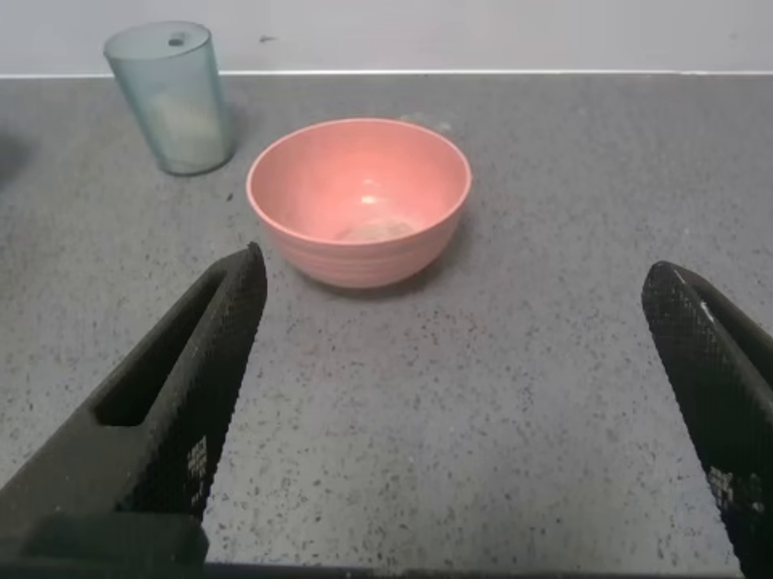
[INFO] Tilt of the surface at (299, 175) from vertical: 23 deg
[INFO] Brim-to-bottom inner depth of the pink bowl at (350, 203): 65 mm
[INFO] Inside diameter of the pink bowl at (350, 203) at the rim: 140 mm
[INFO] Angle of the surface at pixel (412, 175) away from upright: 21 deg
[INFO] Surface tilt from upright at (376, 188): 32 deg
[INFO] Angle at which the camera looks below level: 45 deg
